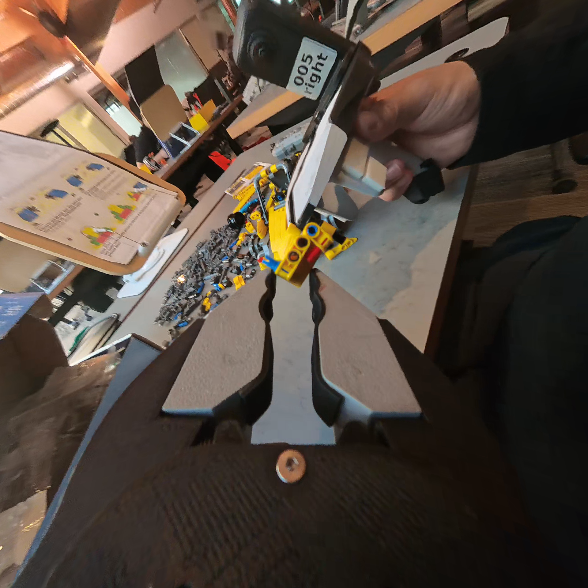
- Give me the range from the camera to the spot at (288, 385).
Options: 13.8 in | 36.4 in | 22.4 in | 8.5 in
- 8.5 in
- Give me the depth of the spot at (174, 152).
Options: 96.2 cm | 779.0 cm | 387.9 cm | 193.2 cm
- 193.2 cm
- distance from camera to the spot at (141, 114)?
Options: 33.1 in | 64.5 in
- 64.5 in
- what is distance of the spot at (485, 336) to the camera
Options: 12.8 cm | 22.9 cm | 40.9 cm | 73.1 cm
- 22.9 cm
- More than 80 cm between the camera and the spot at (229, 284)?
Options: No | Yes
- No
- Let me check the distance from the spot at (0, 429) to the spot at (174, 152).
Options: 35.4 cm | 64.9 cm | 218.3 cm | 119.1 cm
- 218.3 cm
